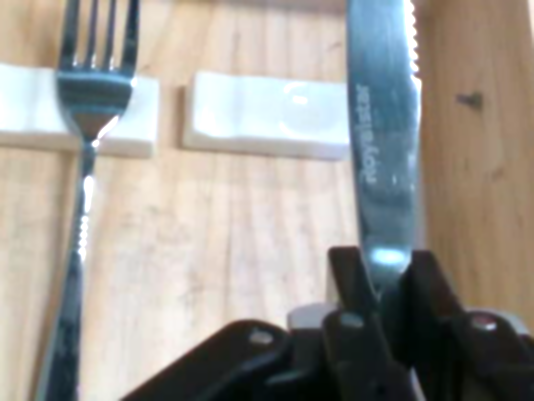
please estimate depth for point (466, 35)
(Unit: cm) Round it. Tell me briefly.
Estimated at 38 centimetres.
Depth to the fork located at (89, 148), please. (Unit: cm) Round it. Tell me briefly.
I'd estimate 35 centimetres.
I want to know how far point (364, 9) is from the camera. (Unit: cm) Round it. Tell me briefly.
About 18 centimetres.
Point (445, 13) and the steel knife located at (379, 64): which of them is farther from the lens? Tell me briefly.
The more distant is point (445, 13).
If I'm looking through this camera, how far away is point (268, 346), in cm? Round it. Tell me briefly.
I'd say 14 centimetres.
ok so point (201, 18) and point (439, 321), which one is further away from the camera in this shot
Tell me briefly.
Point (201, 18) is the farther one.
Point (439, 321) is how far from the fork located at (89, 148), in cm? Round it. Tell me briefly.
Best guess: 23 centimetres.
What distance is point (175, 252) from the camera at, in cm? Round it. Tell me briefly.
36 centimetres from the camera.
